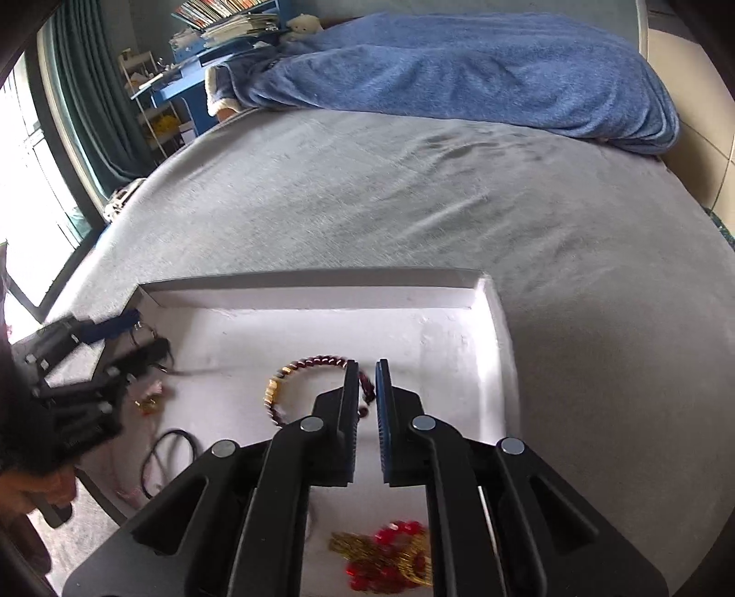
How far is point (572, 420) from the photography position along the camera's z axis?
0.128m

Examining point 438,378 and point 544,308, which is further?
point 544,308

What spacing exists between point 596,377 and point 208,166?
26.01 inches

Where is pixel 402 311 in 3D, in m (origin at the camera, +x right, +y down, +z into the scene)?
(0.025, 0.007, 0.183)

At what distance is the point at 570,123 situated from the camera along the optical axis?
1.364ft

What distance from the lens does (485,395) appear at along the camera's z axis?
13.8cm

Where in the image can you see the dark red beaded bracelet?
(313, 367)

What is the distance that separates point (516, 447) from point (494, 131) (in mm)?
573

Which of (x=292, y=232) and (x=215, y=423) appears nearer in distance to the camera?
(x=215, y=423)

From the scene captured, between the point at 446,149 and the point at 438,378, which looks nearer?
the point at 438,378

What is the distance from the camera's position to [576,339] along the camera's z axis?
16.2 centimetres

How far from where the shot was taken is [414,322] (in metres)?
0.182

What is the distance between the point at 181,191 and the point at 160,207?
0.161ft

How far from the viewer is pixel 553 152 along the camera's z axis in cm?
37.1

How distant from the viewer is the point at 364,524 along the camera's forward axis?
11.1 cm

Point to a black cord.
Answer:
(169, 453)

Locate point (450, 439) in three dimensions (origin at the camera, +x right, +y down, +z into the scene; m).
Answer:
(0.024, 0.039, 0.070)

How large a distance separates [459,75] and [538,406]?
0.702m

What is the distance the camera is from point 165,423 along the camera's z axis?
6.12 inches
